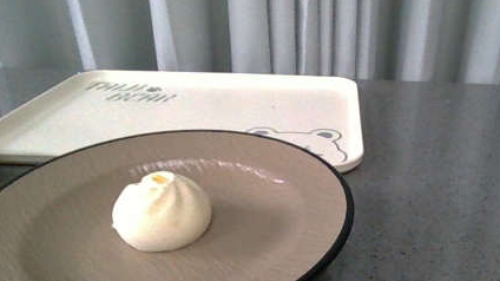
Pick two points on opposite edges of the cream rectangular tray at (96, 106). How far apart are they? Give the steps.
Actual size ≈ 38.7 cm
Opposite edges: (6, 115), (360, 124)
Size in pixels = √((360 - 6)² + (124 - 115)²) = 354 px
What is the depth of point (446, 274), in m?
0.31
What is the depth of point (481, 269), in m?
0.32
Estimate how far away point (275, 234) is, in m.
0.30
